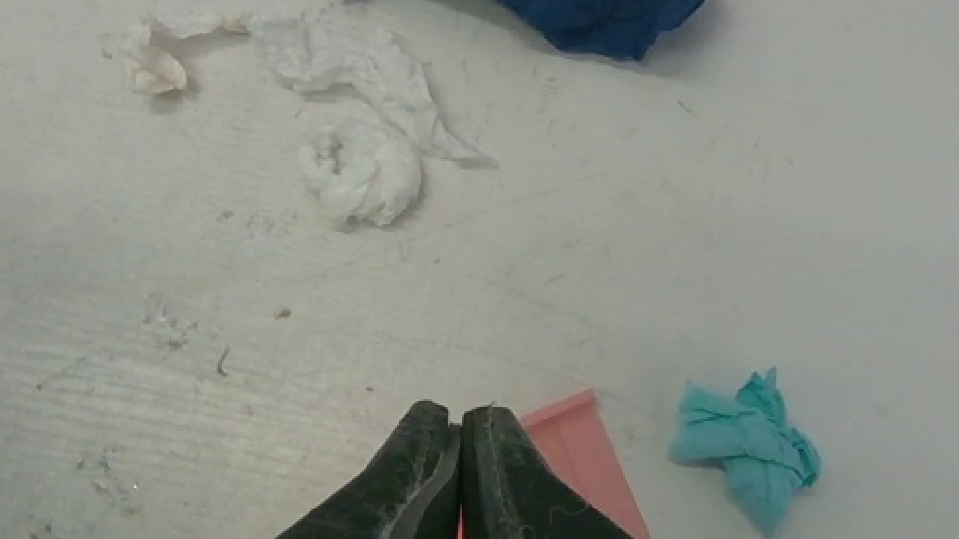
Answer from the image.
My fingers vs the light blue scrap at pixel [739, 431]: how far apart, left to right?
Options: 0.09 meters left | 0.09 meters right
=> 0.09 meters right
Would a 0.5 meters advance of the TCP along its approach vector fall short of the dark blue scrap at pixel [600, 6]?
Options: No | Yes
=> No
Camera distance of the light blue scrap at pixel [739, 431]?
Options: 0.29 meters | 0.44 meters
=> 0.29 meters
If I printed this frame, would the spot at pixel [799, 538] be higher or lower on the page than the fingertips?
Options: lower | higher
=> lower
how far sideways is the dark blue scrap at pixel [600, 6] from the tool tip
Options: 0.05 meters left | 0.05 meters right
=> 0.05 meters right
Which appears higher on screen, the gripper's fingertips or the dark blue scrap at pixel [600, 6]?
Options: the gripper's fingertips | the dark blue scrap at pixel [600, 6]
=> the dark blue scrap at pixel [600, 6]
